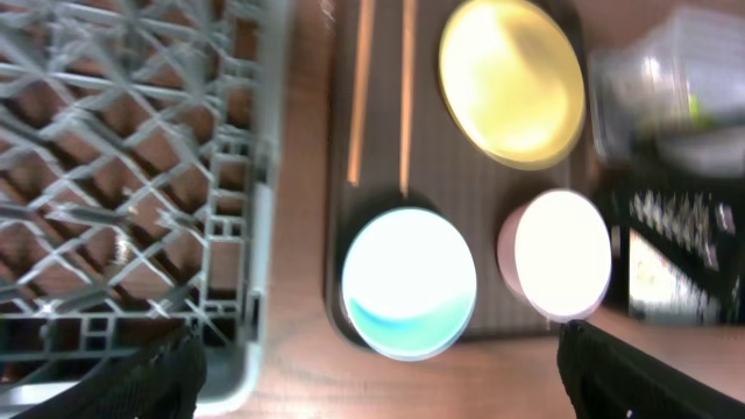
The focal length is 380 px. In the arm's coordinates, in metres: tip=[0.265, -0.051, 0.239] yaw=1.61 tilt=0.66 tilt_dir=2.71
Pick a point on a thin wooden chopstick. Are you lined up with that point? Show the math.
Thin wooden chopstick: pixel (363, 50)
Spot straight below the gripper: (276, 281)
Error right in the image ≈ 0.071 m
Error up in the image ≈ 0.221 m
Image right, in the arm's axes = (cos(yaw), sin(yaw)) = (cos(1.61), sin(1.61)) = (-0.039, 0.999)
Image up, in the arm's axes = (-sin(yaw), cos(yaw)) = (-0.999, -0.039)
Move = error right × image right + error up × image up = 0.071 × (-0.039, 0.999) + 0.221 × (-0.999, -0.039) = (-0.224, 0.062) m
Target = tip + move = (0.265, -0.051) + (-0.224, 0.062) = (0.041, 0.011) m
Distance to move = √((-0.224)² + 0.062²) = 0.232 m
Lined up (within 0.02 m)? 0.232 ≥ 0.02, so no
